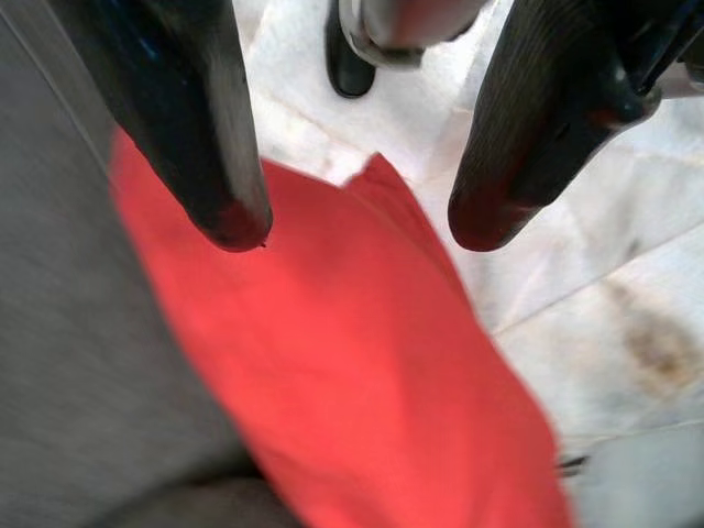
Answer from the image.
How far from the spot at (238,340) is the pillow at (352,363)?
About 1.6 inches.
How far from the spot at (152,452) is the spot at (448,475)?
About 5.9 inches.
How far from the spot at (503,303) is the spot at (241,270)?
About 24.4 inches.
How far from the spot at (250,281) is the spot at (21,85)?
About 7.1 inches.
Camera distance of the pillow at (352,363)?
About 6.1 inches.
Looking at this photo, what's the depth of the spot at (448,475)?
About 6.6 inches.
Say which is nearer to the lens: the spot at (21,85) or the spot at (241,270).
The spot at (241,270).
